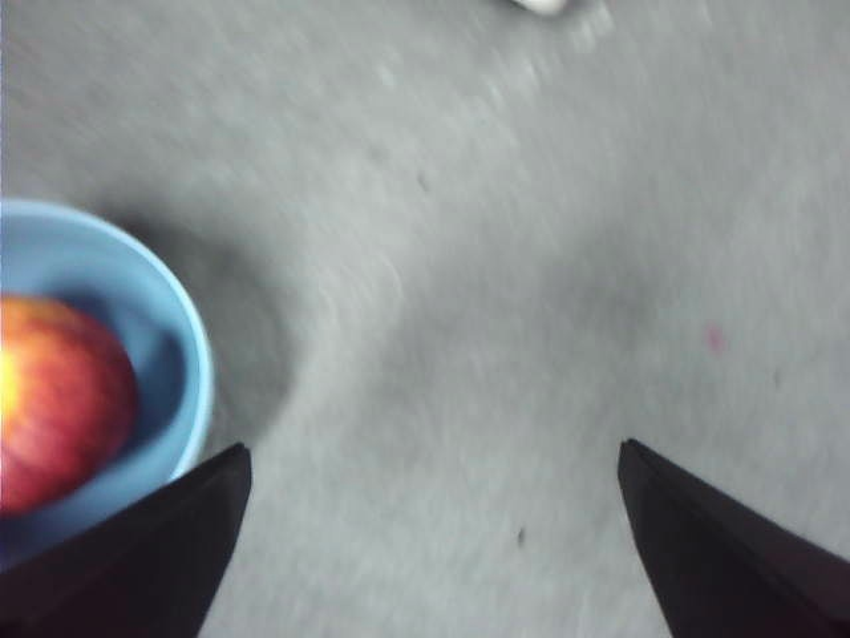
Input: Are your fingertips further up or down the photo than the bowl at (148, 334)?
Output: down
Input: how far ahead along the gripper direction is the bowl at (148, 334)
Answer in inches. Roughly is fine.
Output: 4 in
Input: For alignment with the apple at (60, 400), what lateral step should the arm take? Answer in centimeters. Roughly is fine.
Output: 11 cm left
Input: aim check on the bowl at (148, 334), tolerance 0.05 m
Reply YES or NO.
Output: NO
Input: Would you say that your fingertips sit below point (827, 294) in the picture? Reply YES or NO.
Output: YES
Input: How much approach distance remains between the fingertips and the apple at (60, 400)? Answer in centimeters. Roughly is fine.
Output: 5 cm
